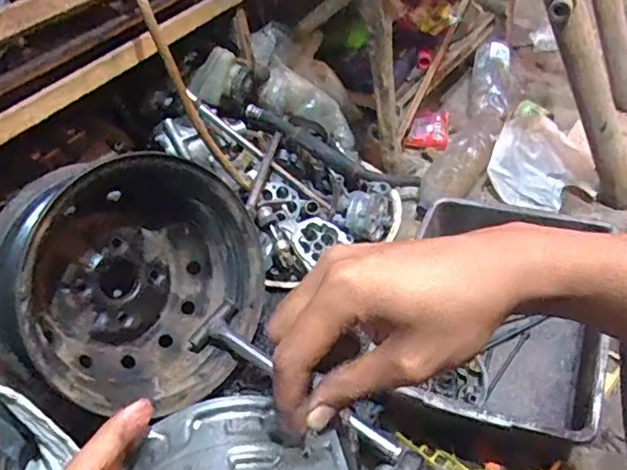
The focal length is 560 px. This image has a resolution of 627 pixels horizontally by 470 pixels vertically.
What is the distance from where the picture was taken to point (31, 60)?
725 millimetres

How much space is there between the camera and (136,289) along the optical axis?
2.881 ft

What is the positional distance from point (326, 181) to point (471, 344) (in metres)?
0.862

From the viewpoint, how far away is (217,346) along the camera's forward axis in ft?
2.864

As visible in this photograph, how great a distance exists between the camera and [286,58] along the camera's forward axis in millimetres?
1087

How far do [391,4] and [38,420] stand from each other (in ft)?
3.240

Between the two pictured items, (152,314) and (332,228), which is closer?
(152,314)

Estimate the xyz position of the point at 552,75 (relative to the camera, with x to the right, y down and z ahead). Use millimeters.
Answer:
(612, -409, 1395)

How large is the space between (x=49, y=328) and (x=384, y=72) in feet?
2.233

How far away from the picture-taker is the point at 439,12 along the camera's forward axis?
1.182 metres

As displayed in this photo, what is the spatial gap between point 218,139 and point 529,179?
0.615m

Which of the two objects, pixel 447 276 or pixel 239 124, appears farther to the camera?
pixel 239 124

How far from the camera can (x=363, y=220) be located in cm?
98.5

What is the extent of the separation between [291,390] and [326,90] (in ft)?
3.077

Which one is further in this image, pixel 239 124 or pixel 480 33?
pixel 480 33

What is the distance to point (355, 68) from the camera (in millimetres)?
1288

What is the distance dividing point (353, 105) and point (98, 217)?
56.4 centimetres

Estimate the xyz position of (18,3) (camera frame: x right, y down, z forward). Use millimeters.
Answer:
(-349, -275, 689)

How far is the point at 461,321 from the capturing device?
25.9 centimetres

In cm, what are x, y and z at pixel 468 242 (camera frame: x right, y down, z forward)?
(7.9, 0.4, 27.8)

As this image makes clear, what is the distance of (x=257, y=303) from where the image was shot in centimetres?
88.8

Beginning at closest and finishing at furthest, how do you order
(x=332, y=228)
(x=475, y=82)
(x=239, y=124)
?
(x=332, y=228) < (x=239, y=124) < (x=475, y=82)

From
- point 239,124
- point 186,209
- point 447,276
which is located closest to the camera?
point 447,276
